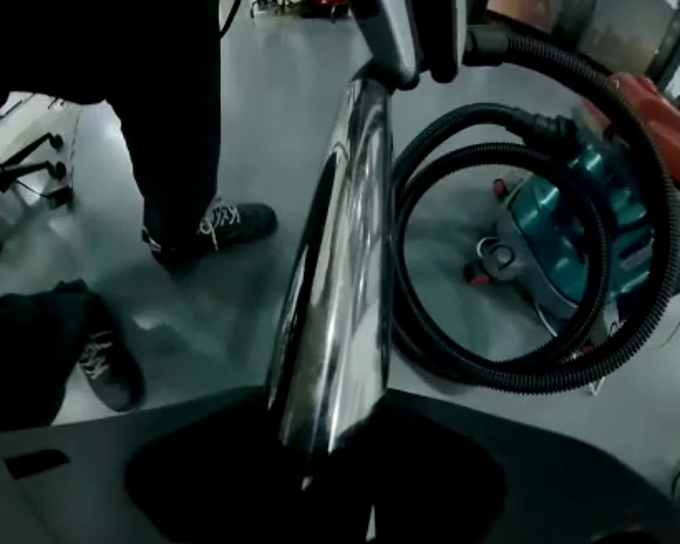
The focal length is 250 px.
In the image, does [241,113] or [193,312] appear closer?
[193,312]

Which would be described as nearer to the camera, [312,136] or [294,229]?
[294,229]

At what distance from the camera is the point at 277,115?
2.660ft

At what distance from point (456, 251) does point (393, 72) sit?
46.1 centimetres

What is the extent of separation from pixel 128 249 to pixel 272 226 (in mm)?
391

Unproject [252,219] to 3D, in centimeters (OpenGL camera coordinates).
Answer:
(-17.8, 10.8, -48.9)

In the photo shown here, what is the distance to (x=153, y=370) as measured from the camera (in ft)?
1.263

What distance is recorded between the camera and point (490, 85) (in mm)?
1124

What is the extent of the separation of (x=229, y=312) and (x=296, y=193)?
0.341 m

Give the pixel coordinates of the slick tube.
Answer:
(342, 269)

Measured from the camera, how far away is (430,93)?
970mm

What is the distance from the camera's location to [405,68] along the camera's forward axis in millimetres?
136

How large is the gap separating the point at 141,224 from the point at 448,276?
76.6 cm

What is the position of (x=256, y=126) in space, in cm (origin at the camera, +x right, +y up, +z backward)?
(-28.6, 51.1, -77.3)

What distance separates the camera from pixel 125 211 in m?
0.569

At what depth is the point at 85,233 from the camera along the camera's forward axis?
0.530 meters

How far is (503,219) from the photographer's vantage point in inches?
19.27

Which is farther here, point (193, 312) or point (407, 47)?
point (193, 312)
